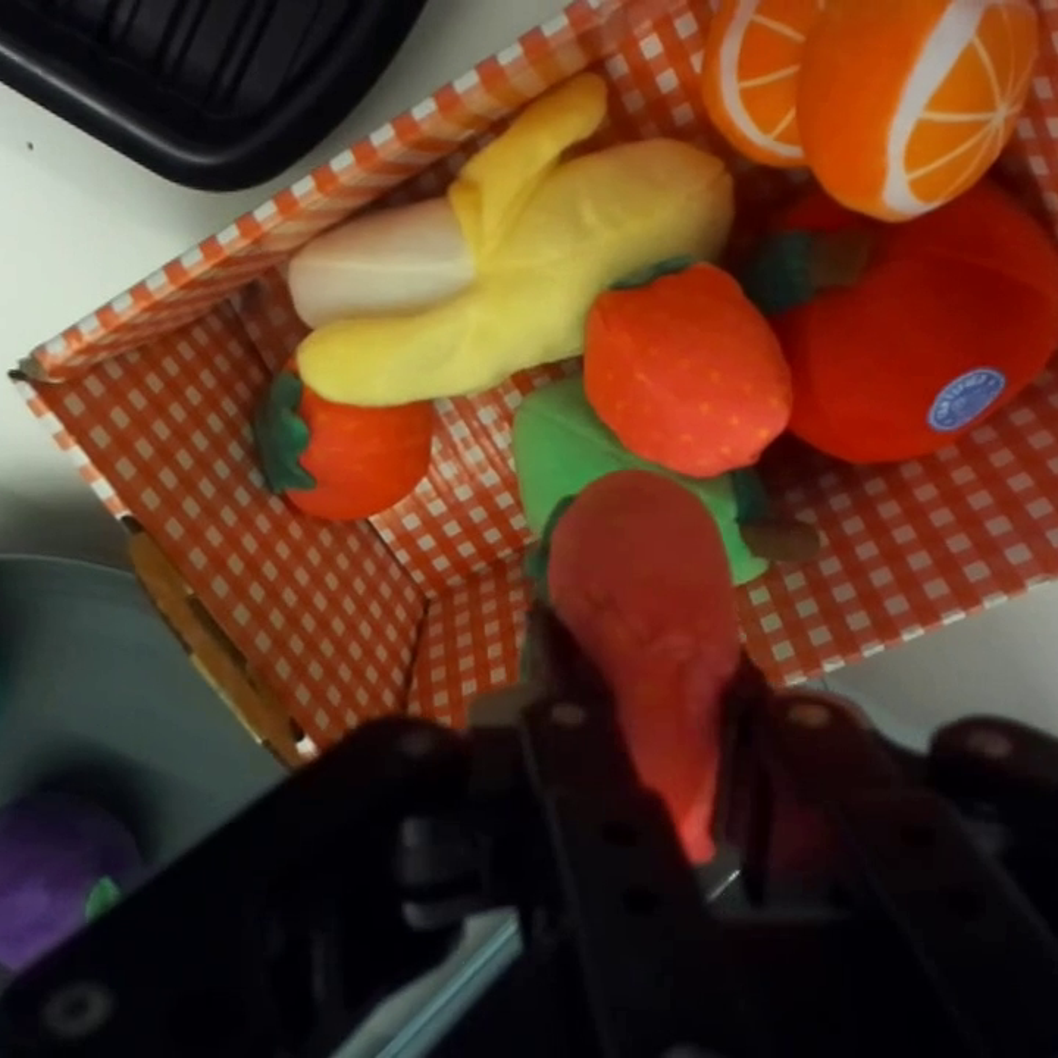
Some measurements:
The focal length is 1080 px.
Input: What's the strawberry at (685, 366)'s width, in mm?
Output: ~49 millimeters.
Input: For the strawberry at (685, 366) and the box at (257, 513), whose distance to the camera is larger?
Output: The box.
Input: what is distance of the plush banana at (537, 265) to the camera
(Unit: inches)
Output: ~11.2 inches.
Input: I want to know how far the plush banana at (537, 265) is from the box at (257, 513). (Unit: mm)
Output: ~112 millimeters.
